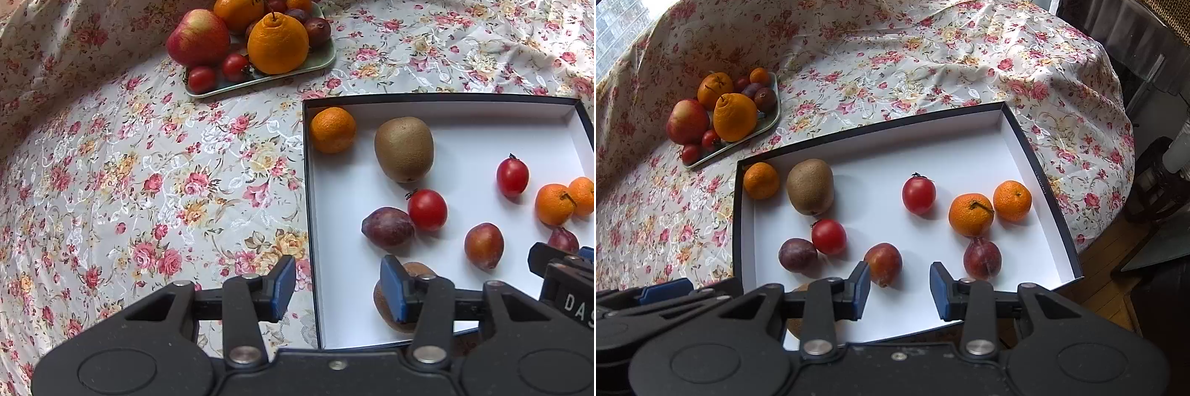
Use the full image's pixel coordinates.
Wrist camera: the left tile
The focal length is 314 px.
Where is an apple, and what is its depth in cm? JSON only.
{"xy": [197, 38], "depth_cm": 29.3}
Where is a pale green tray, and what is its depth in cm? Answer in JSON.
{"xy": [324, 61], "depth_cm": 34.9}
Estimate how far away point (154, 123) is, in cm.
32.3
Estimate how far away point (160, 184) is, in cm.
29.2
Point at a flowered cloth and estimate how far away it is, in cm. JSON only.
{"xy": [147, 176], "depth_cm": 29.6}
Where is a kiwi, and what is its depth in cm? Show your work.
Pixel: (404, 149)
Edges: (399, 117), (410, 182)
Apparent size = √((410 - 399)² + (182 - 117)²) = 66 px
Actual size ≈ 5.7 cm
Distance from the camera = focal length × actual size / apparent size = 314 × 5.7 / 66 = 27.1 cm
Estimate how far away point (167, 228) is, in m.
0.273
